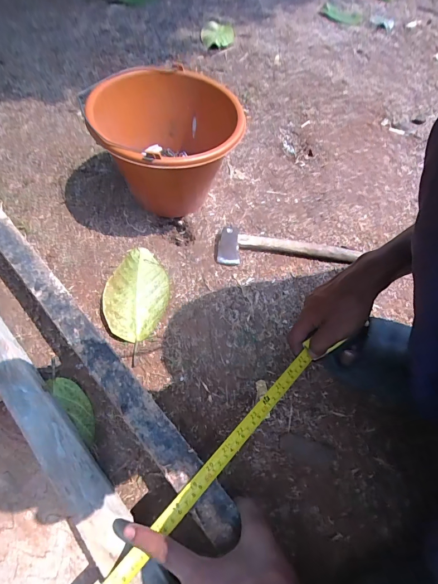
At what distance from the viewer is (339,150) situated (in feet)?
2.516

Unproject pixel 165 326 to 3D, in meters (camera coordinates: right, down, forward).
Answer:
(-0.085, 0.054, 0.498)

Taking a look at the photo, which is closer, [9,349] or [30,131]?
[9,349]

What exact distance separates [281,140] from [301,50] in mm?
492

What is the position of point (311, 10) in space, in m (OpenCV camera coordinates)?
(0.357, -1.081, 1.205)

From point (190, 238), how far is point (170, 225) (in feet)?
0.187

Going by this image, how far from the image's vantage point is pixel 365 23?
1181 mm

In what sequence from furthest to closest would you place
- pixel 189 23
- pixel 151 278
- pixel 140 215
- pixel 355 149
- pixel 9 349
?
pixel 189 23
pixel 355 149
pixel 140 215
pixel 151 278
pixel 9 349

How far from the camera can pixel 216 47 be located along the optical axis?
3.350 feet

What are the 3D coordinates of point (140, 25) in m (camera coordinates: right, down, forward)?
(-0.270, -0.917, 1.079)

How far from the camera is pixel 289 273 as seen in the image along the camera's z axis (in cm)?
56.8

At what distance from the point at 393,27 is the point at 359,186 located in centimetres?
96.2

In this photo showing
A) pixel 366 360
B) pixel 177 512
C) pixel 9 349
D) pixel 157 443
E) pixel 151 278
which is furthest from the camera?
pixel 151 278

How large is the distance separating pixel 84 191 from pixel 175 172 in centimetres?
24.7

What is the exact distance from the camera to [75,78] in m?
0.829

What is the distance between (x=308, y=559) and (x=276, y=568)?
0.119 meters

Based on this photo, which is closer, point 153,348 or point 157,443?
point 157,443

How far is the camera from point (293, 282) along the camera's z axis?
560 millimetres

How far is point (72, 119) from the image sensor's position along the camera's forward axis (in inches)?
29.43

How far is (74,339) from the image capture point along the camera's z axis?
1.323ft

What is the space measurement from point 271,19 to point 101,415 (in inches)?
55.63

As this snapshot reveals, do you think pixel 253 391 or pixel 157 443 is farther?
pixel 253 391

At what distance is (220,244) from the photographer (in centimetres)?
56.7
